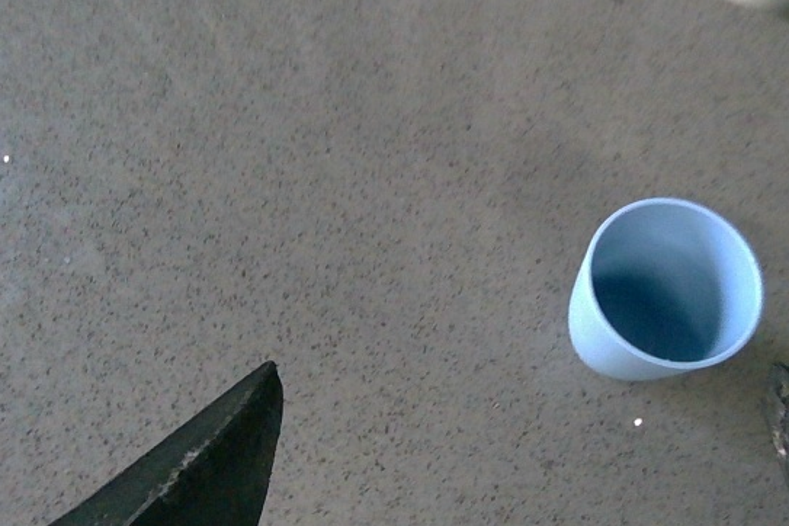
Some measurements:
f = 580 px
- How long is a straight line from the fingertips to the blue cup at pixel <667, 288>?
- about 24 cm
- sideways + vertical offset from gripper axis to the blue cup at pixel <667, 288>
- right: 10 cm, down: 10 cm
